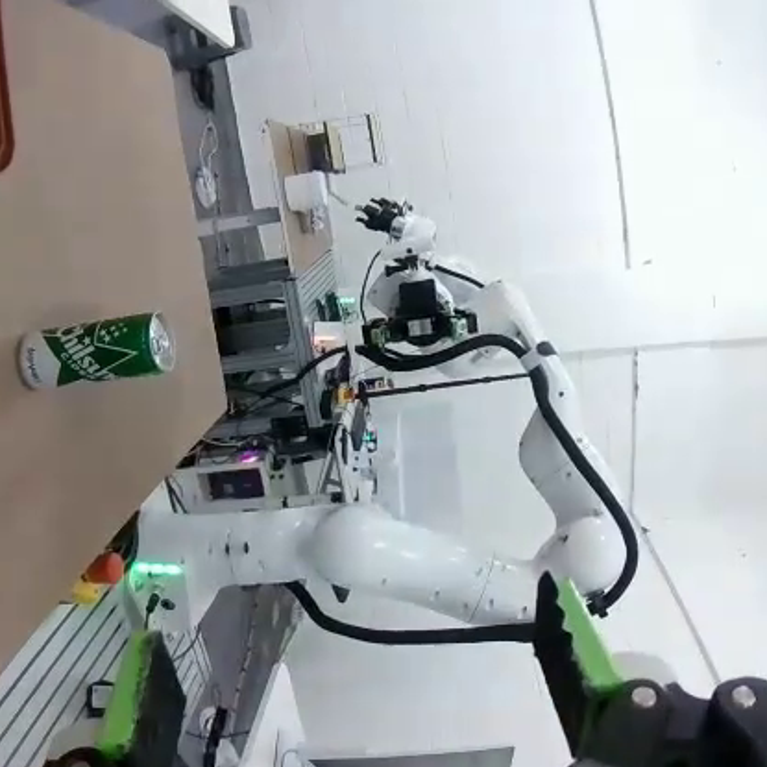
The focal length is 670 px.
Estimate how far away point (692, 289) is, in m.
3.650
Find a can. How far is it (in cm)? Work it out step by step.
Pixel: (97, 353)
Edge pixels: (92, 322), (98, 381)
Size in the image = √((98 - 92)² + (381 - 322)²) = 59 px
Actual size ≈ 5.0 cm
Distance from the camera = focal length · actual size / size in the image = 670 · 5.0 / 59 = 56.8 cm
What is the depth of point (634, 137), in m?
3.336
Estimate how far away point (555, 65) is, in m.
3.252
